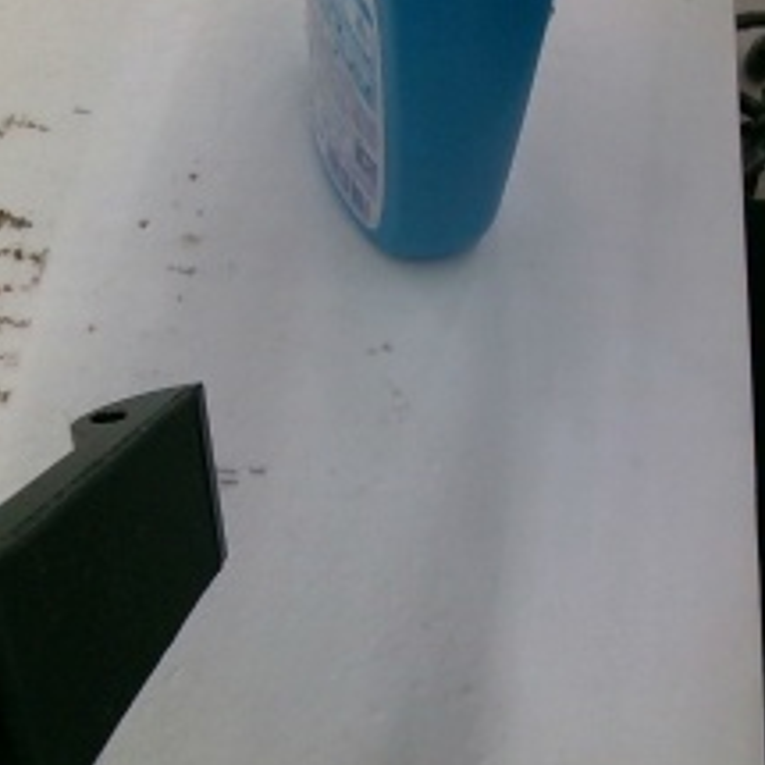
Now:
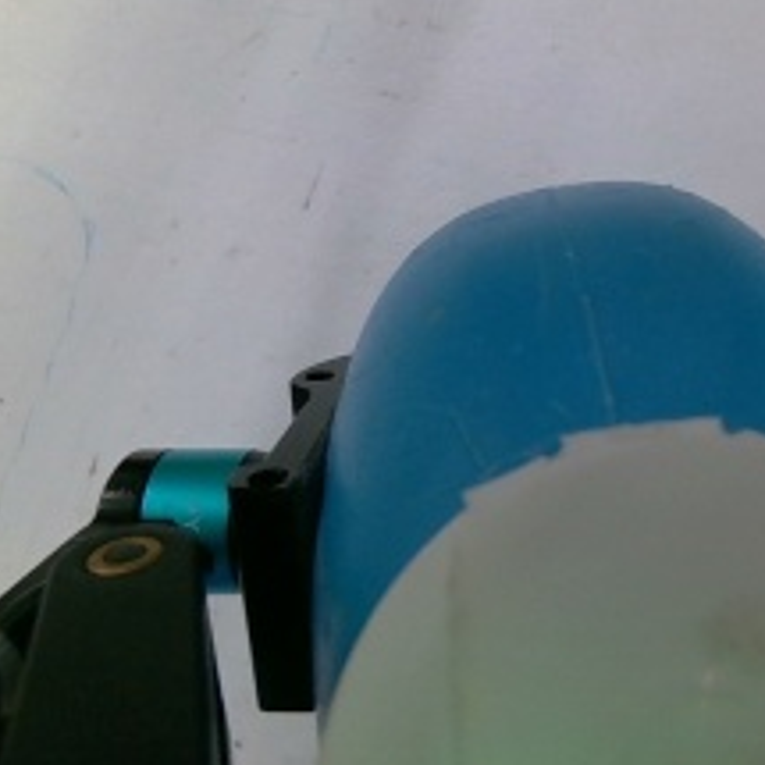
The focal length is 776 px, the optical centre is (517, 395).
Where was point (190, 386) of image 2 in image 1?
out of view
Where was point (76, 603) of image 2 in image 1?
on the gripper
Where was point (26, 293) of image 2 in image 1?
out of view
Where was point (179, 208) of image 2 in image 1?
out of view
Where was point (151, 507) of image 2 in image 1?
on the gripper
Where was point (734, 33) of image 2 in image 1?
out of view
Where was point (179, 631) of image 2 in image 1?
on the gripper
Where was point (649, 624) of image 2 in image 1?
out of view
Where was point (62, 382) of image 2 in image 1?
out of view
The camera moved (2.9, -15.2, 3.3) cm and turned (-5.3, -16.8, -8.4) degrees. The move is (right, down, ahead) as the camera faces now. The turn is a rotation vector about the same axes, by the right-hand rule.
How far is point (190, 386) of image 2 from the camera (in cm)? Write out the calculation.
In image 1: out of view, so can't triangulate
Depth: about 23.6 cm
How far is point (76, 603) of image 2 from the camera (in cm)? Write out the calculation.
In image 1: it moves with the camera, so can't triangulate
Depth: about 7.6 cm
